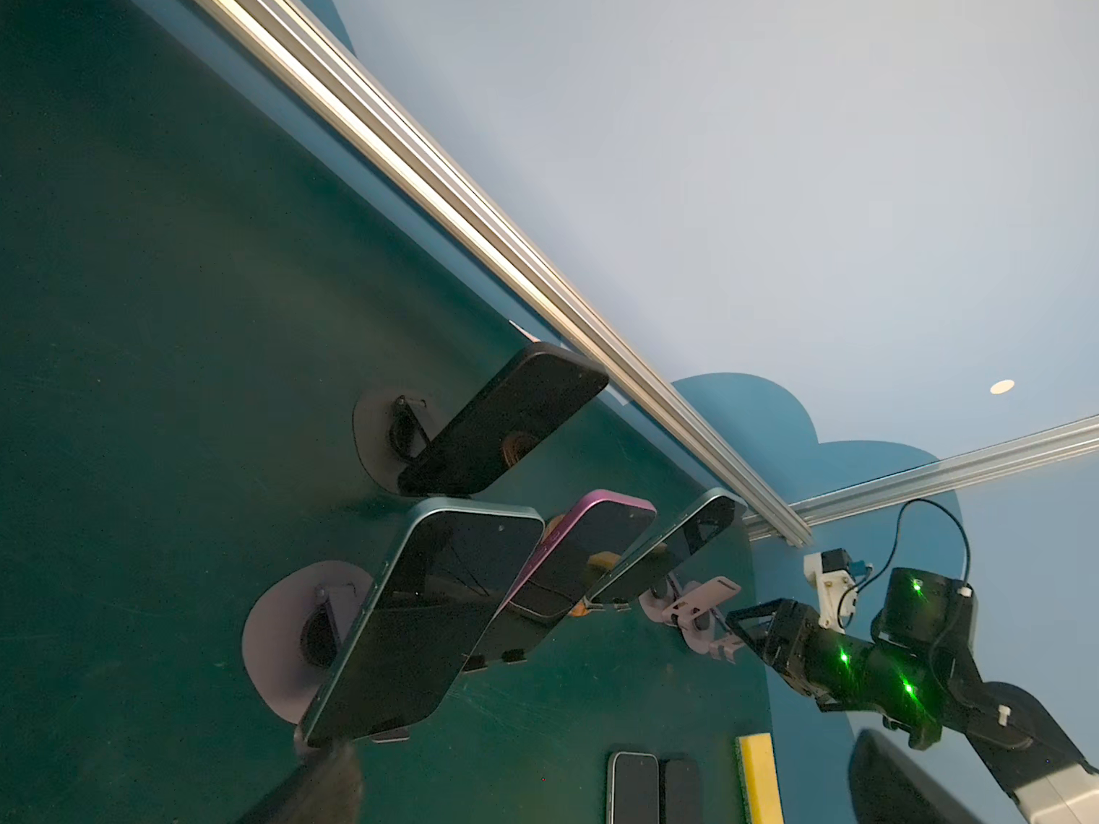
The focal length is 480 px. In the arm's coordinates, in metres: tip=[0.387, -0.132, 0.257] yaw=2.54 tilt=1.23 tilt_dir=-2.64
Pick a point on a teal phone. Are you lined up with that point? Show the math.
Teal phone: at (463, 545)
Spot straight below the gripper: (187, 779)
Gap right in the picture ≈ 0.033 m
Gap up in the picture ≈ 0.079 m
Picture right, in the arm's axes = (cos(yaw), sin(yaw)) = (cos(2.54), sin(2.54)) = (-0.824, 0.566)
Picture up, in the arm's axes = (-sin(yaw), cos(yaw)) = (-0.566, -0.824)
Move = gap right × picture right + gap up × picture up = 0.033 × (-0.824, 0.566) + 0.079 × (-0.566, -0.824) = (-0.072, -0.046) m
Target = tip + move = (0.387, -0.132) + (-0.072, -0.046) = (0.315, -0.178) m
Length of the move = √((-0.072)² + (-0.046)²) = 0.085 m
Lined up (within 0.02 m)? 0.085 ≥ 0.02, so no
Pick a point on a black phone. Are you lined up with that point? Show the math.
Black phone: at (550, 380)
Spot straight below the gripper: (187, 779)
Gap right in the picture ≈ 0.064 m
Gap up in the picture ≈ 0.179 m
Picture right, in the arm's axes = (cos(yaw), sin(yaw)) = (cos(2.54), sin(2.54)) = (-0.824, 0.566)
Picture up, in the arm's axes = (-sin(yaw), cos(yaw)) = (-0.566, -0.824)
Move = gap right × picture right + gap up × picture up = 0.064 × (-0.824, 0.566) + 0.179 × (-0.566, -0.824) = (-0.154, -0.111) m
Target = tip + move = (0.387, -0.132) + (-0.154, -0.111) = (0.233, -0.243) m
Length of the move = √((-0.154)² + (-0.111)²) = 0.190 m
Lined up (within 0.02 m)? 0.190 ≥ 0.02, so no
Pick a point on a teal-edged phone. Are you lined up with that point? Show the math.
Teal-edged phone: at (718, 509)
Spot straight below the gripper: (187, 779)
Gap right in the picture ≈ 0.237 m
Gap up in the picture ≈ 0.167 m
Picture right, in the arm's axes = (cos(yaw), sin(yaw)) = (cos(2.54), sin(2.54)) = (-0.824, 0.566)
Picture up, in the arm's axes = (-sin(yaw), cos(yaw)) = (-0.566, -0.824)
Move = gap right × picture right + gap up × picture up = 0.237 × (-0.824, 0.566) + 0.167 × (-0.566, -0.824) = (-0.290, -0.003) m
Target = tip + move = (0.387, -0.132) + (-0.290, -0.003) = (0.097, -0.135) m
Length of the move = √((-0.290)² + (-0.003)²) = 0.290 m
Lined up (within 0.02 m)? 0.290 ≥ 0.02, so no
